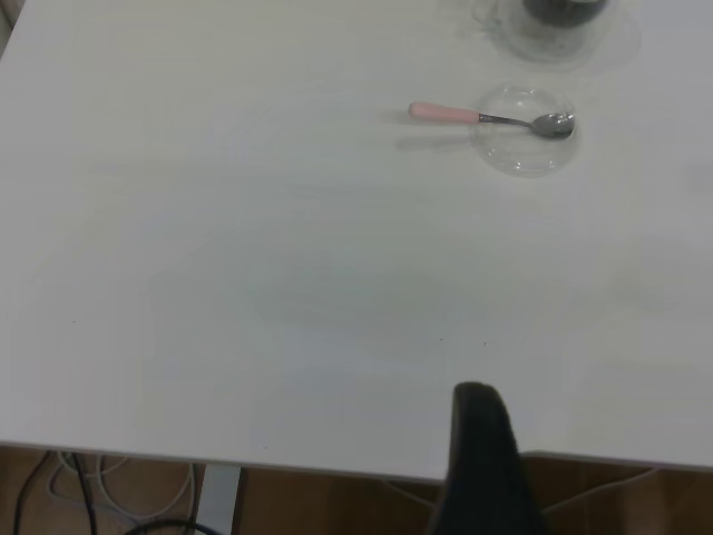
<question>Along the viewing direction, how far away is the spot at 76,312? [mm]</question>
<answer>489 millimetres, roughly.</answer>
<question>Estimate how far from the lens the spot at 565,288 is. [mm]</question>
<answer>It's about 512 millimetres away.</answer>
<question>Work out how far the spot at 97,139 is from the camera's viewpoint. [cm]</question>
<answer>About 55.1 centimetres from the camera.</answer>
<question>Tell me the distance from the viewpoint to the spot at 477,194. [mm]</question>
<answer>Its depth is about 544 millimetres.</answer>
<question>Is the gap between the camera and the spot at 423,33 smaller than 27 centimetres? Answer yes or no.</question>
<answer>No.</answer>
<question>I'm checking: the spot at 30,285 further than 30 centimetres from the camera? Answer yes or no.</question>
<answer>Yes.</answer>
